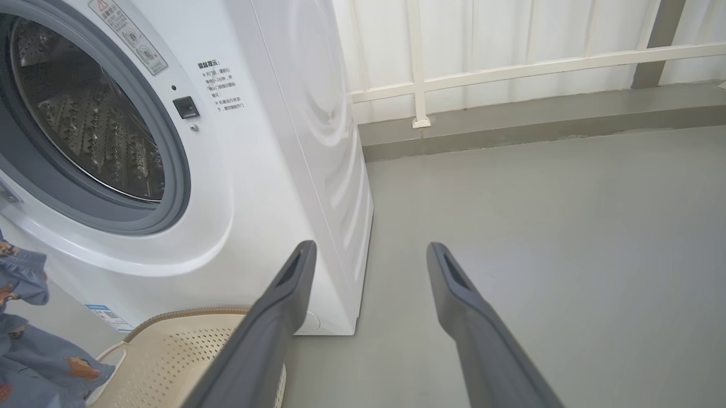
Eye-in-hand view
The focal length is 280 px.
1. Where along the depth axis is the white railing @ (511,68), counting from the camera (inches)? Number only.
33.7
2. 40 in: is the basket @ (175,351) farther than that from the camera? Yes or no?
No
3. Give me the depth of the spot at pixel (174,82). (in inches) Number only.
10.4
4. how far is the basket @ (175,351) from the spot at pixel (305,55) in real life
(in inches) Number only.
20.9
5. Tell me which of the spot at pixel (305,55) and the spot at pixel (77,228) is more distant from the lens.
spot at pixel (77,228)
